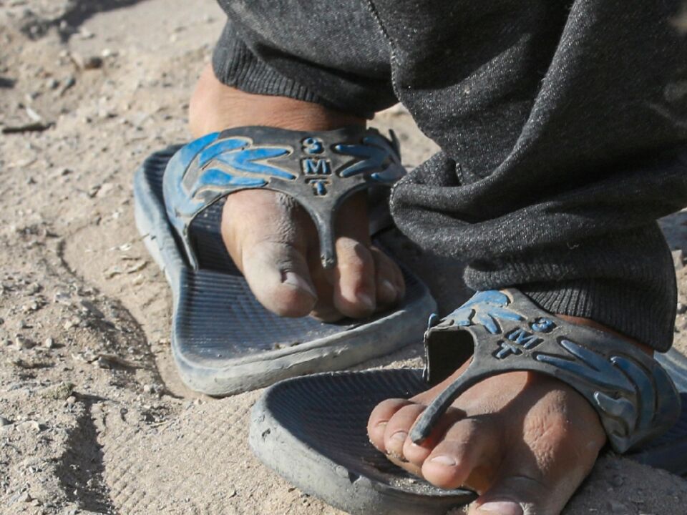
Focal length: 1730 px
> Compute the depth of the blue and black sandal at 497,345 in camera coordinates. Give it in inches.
32.0 in.
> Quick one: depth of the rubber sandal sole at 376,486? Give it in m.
Approximately 0.758 m.
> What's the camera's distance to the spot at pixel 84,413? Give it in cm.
I'd say 88.2 cm.
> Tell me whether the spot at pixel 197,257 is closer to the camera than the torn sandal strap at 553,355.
no
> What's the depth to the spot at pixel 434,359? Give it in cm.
The depth is 86.5 cm.
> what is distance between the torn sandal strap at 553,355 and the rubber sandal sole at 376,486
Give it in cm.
Estimated: 10.8 cm.
